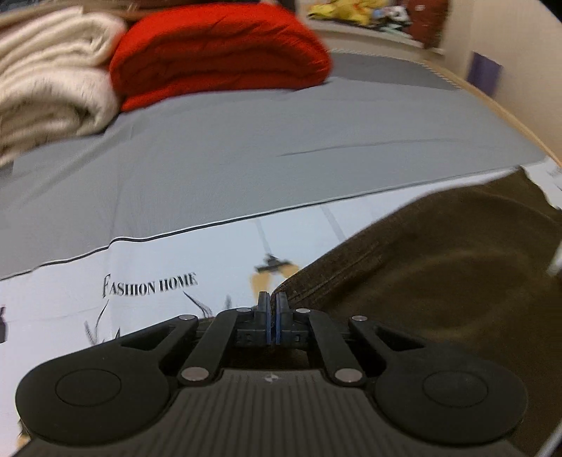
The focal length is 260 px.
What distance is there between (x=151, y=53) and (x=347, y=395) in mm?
644

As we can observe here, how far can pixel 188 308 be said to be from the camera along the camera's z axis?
0.259 meters

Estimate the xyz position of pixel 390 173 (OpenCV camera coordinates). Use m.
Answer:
(0.200, -0.107, 0.409)

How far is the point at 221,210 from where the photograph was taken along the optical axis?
1.132 ft

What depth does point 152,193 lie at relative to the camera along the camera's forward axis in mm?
364

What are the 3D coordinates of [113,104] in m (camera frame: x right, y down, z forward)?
(-0.384, -0.313, 0.483)

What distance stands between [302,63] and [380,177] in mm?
380

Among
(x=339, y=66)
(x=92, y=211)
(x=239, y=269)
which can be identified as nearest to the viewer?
(x=239, y=269)

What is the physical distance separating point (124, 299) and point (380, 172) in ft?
1.378

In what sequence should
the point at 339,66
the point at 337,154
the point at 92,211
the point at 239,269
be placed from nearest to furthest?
the point at 239,269
the point at 92,211
the point at 337,154
the point at 339,66

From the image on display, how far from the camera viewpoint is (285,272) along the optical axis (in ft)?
0.956

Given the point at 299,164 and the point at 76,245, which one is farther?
the point at 299,164

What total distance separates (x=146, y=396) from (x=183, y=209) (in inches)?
12.61

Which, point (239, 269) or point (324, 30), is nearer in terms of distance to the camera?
point (239, 269)

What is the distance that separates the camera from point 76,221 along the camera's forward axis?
0.327 m

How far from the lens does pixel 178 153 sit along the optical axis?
42.6 centimetres

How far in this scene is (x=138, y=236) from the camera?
314 millimetres

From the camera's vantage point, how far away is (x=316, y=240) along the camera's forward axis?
1.044 feet

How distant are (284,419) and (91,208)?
16.77 inches

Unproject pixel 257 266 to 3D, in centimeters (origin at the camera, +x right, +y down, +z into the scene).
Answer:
(-1.9, 3.4, 29.4)

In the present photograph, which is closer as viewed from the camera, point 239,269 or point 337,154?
point 239,269

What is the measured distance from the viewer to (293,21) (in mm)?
487
